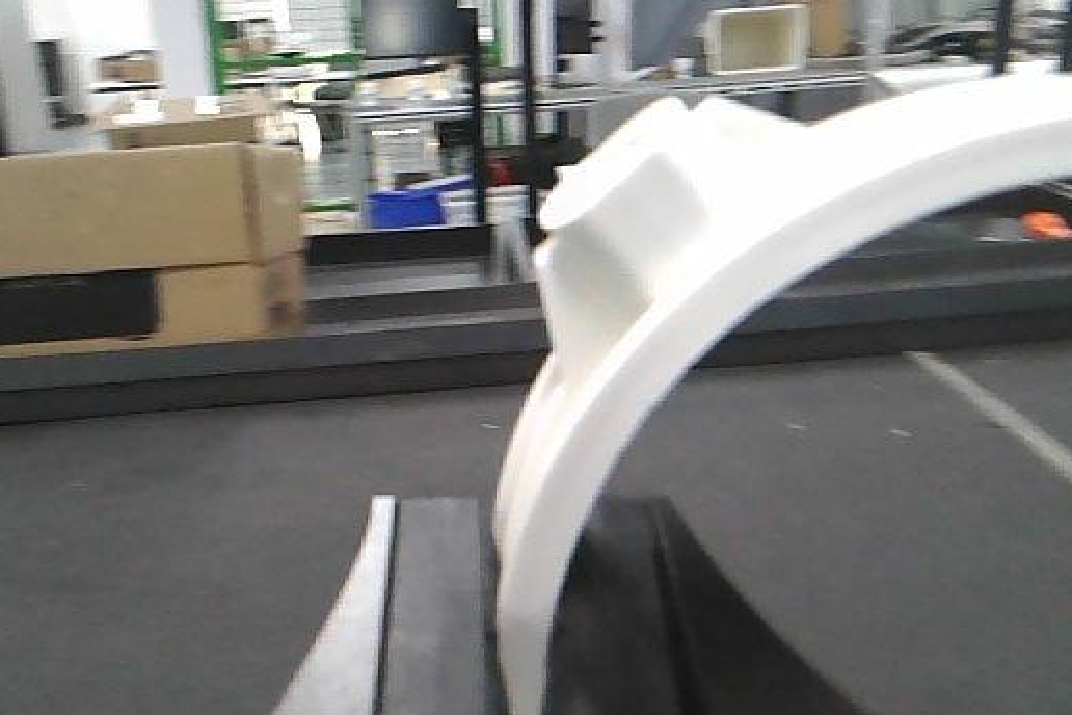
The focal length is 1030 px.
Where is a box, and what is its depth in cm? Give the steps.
Location: (148, 246)
Endpoints: (69, 155), (82, 350)
Size in pixels = √((82 − 69)² + (350 − 155)²) = 195 px
Physical size ≈ 21.5 cm
Depth = focal length × physical size ÷ size in pixels = 1030 × 21.5 ÷ 195 = 113.6 cm
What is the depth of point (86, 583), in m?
0.81
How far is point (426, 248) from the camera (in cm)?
199.4
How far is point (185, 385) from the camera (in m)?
1.13
